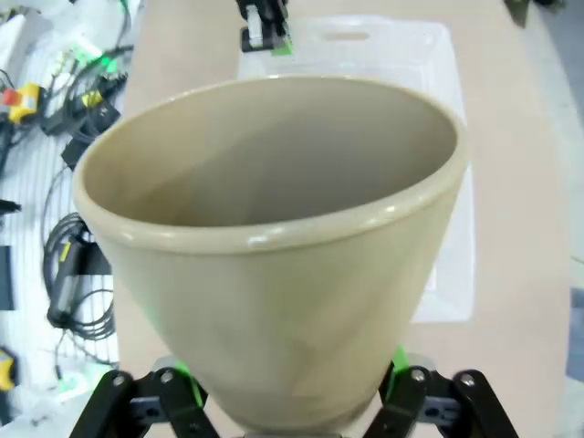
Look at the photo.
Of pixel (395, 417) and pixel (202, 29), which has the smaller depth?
Pixel (395, 417)

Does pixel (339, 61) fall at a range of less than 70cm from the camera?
Yes

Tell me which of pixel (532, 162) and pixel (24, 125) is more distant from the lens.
Pixel (24, 125)

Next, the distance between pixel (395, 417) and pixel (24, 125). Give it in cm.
Around 83.7cm

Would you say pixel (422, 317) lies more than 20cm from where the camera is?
Yes

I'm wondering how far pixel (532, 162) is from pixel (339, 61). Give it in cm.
Around 27.3cm

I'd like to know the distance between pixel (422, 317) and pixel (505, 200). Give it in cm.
Around 17.1cm

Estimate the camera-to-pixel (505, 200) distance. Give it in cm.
Around 33.7cm

